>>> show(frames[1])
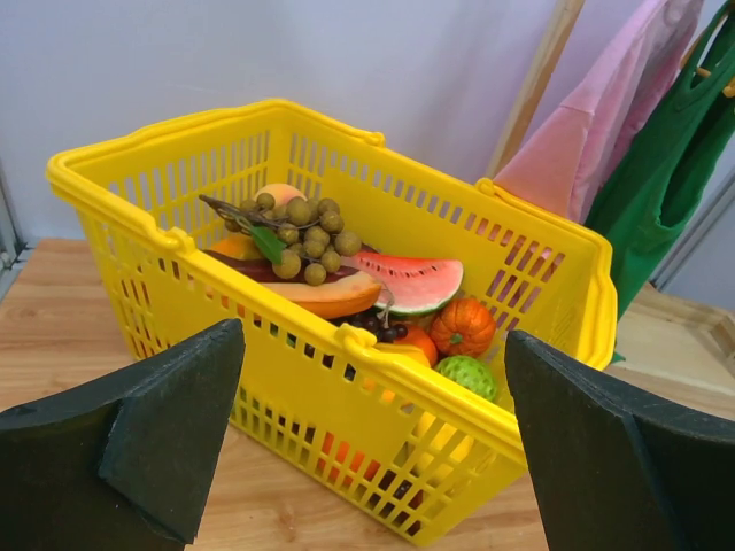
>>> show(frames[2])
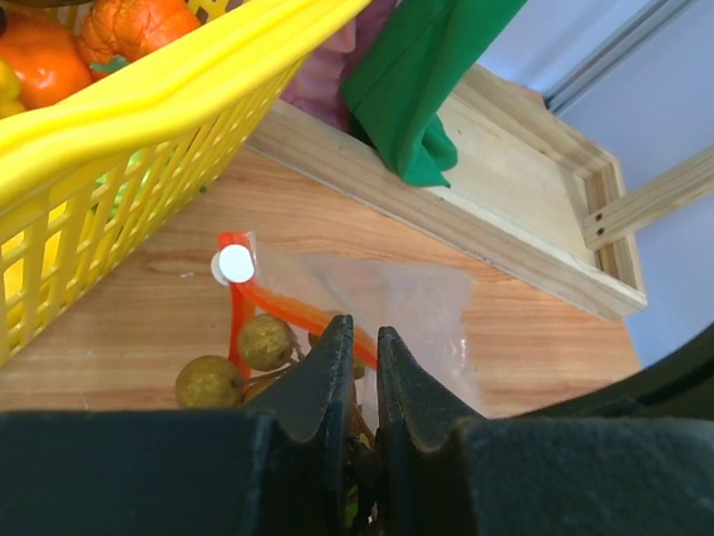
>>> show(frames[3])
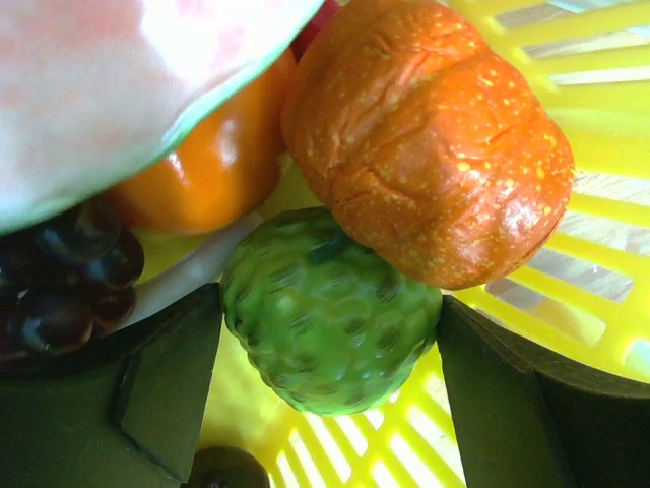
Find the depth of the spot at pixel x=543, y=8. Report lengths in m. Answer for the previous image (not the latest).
Approx. 0.641 m.
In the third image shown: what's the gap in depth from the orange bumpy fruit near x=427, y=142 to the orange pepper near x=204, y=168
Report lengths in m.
Approx. 0.030 m.
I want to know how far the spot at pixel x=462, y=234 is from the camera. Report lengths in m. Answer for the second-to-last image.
Approx. 0.479 m.
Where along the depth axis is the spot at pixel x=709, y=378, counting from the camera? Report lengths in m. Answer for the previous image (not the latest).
Approx. 0.106 m.
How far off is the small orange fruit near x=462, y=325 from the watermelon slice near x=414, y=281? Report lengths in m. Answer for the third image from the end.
Approx. 0.078 m.
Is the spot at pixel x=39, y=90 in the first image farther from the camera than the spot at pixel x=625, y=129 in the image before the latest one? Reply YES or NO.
NO.
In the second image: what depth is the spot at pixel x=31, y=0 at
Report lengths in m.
Approx. 0.272 m.
